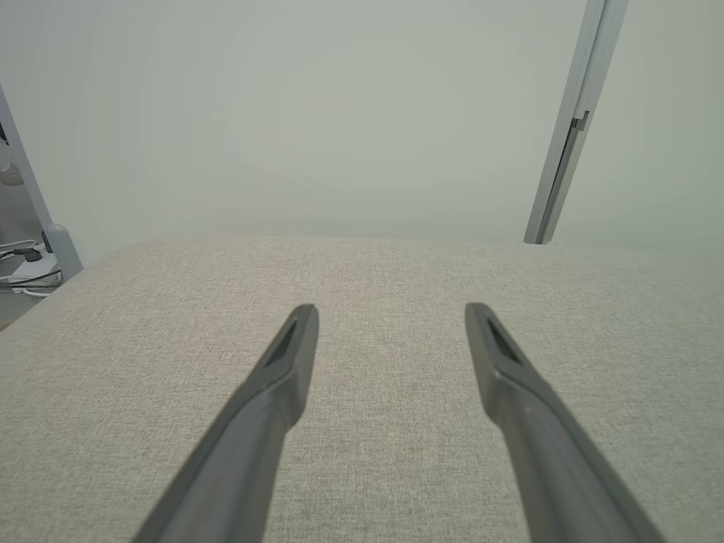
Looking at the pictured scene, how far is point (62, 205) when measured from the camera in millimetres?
782

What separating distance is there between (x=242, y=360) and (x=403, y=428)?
0.126 m

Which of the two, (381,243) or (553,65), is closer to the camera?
(381,243)

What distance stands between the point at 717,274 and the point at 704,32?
1.564 feet

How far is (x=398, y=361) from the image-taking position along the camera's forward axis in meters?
0.263

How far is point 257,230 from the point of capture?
789 millimetres

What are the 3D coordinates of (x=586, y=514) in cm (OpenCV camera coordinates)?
(3.3, 3.6, 4.8)

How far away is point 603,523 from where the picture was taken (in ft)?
0.155

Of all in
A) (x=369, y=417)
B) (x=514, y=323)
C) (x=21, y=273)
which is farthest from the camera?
(x=21, y=273)

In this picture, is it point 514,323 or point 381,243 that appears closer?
point 514,323

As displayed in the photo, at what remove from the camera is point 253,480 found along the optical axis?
2.45 inches

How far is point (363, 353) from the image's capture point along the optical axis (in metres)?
0.271

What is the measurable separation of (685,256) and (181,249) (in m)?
0.648

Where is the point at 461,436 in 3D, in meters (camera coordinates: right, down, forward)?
(0.059, 0.099, 0.210)

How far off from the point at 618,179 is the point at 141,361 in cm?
84.0

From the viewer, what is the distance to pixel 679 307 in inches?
12.78

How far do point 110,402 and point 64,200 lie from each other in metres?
0.720

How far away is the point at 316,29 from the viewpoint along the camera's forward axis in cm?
60.9

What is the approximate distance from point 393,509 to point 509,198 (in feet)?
2.220

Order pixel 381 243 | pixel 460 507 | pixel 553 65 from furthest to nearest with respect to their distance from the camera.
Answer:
pixel 553 65, pixel 381 243, pixel 460 507

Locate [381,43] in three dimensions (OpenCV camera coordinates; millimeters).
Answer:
(33, -374, 613)

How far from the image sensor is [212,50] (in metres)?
0.633
